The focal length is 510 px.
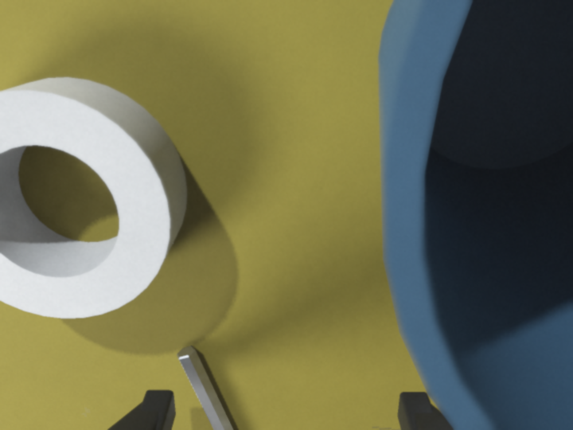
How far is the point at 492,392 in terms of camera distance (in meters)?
0.052

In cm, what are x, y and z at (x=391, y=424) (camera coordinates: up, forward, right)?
(-6.6, 16.0, 3.3)

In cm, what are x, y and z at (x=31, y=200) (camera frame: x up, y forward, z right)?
(0.4, 13.3, -6.7)

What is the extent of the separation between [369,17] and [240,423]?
0.124 metres

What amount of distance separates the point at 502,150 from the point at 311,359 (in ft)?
0.258

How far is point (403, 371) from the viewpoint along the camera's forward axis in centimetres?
15.2

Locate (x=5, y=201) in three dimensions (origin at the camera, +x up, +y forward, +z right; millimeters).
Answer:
(3, 125, -69)

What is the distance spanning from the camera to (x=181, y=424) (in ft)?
0.529

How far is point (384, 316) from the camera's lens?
0.144 m

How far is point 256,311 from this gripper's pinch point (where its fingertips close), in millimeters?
26

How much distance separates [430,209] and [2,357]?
5.40 inches

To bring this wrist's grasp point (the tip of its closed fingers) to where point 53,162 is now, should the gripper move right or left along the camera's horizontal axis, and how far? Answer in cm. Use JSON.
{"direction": "left", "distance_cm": 5.9}

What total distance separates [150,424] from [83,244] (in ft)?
0.163

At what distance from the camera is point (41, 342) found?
0.150m

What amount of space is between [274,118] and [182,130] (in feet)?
0.074

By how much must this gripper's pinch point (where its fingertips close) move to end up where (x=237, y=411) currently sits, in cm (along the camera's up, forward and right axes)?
(-0.9, 1.8, -1.5)

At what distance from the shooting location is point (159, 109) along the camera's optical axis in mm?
123

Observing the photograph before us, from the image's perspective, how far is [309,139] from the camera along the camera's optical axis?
125 millimetres

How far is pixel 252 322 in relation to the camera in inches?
5.75

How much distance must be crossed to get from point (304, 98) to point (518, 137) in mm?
51

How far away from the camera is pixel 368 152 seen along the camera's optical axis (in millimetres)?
126

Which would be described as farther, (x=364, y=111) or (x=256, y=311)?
(x=256, y=311)

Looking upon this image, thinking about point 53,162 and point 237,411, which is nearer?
point 53,162
